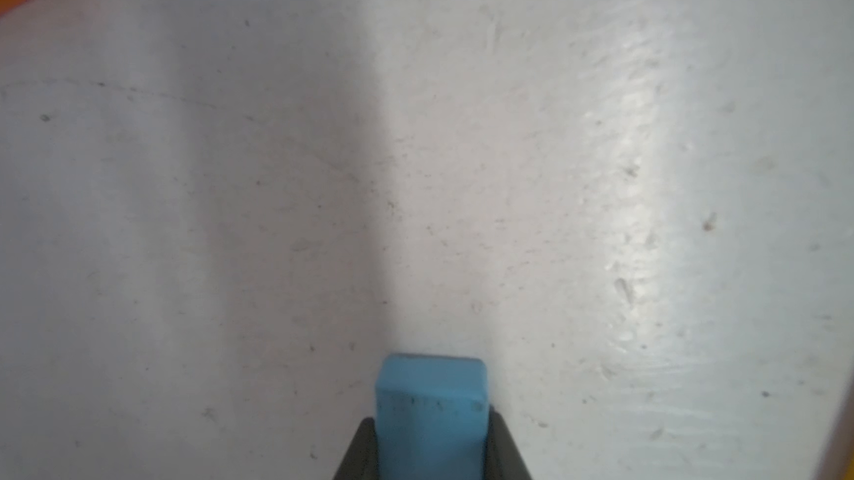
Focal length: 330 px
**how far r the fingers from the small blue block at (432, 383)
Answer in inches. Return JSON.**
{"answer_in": 1.0}

